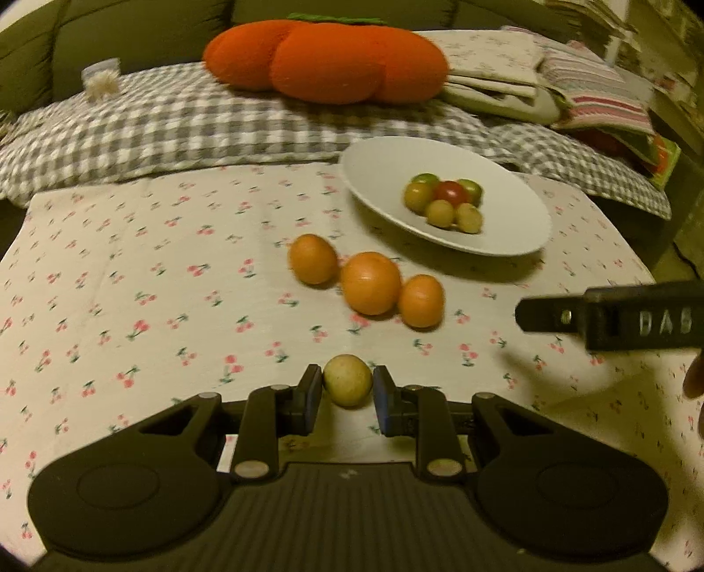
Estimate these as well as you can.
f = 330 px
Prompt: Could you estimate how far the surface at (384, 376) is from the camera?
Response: Approx. 13.5 cm

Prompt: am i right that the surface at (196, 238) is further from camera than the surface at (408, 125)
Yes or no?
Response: No

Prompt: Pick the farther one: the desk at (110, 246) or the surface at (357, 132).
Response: The surface at (357, 132)

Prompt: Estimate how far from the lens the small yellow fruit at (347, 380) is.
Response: Approx. 15.3 cm

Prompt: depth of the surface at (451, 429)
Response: Approx. 7.7 cm

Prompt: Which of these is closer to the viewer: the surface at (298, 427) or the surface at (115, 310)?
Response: The surface at (298, 427)

